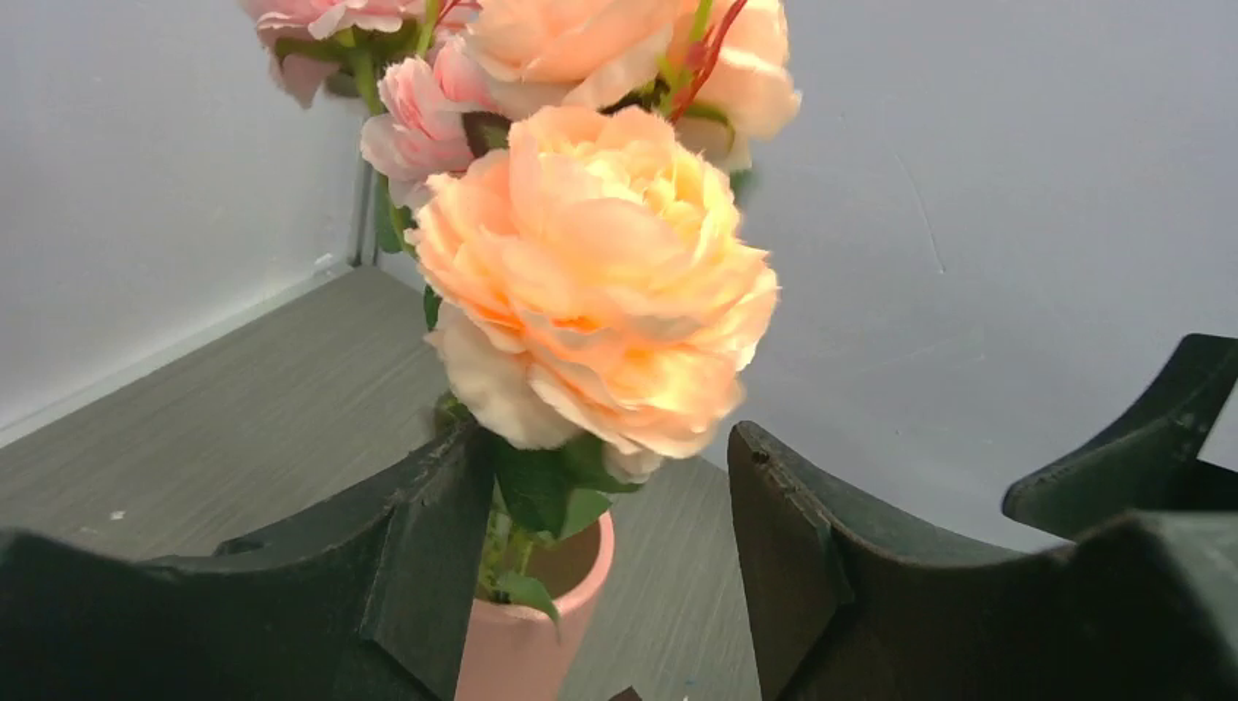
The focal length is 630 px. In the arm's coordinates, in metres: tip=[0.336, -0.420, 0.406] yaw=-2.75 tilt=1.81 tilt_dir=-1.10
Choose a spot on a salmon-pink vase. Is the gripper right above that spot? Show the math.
Salmon-pink vase: at (517, 656)
Going straight down, the gripper lands at: (608, 430)
Offset right in the image ≈ 0.005 m (as if seen from straight overhead; perspective puts the point's pixel left of the landing spot)
Offset up in the image ≈ 0.013 m (as if seen from straight overhead; perspective puts the point's pixel below the landing spot)
Image right, in the arm's axes = (cos(yaw), sin(yaw)) = (cos(-2.75), sin(-2.75)) = (-0.924, -0.382)
Image up, in the arm's axes = (-sin(yaw), cos(yaw)) = (0.382, -0.924)
Move = offset right × image right + offset up × image up = 0.005 × (-0.924, -0.382) + 0.013 × (0.382, -0.924) = (0.000, -0.014) m
Target = tip + move = (0.336, -0.420) + (0.000, -0.014) = (0.336, -0.434) m
Distance to move = √(0.000² + (-0.014)²) = 0.014 m
Lined up (within 0.02 m)? 0.014 < 0.02, so yes
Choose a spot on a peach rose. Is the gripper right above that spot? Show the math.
Peach rose: at (590, 269)
Going straight down, the gripper lands at: (608, 430)
Offset right in the image ≈ -0.018 m
Offset up in the image ≈ -0.018 m (as if seen from straight overhead; perspective puts the point's pixel above the landing spot)
Image right, in the arm's axes = (cos(yaw), sin(yaw)) = (cos(-2.75), sin(-2.75)) = (-0.924, -0.382)
Image up, in the arm's axes = (-sin(yaw), cos(yaw)) = (0.382, -0.924)
Move = offset right × image right + offset up × image up = -0.018 × (-0.924, -0.382) + (-0.018) × (0.382, -0.924) = (0.010, 0.024) m
Target = tip + move = (0.336, -0.420) + (0.010, 0.024) = (0.346, -0.396) m
Distance to move = √(0.010² + 0.024²) = 0.026 m
Lined up (within 0.02 m)? 0.026 ≥ 0.02, so no
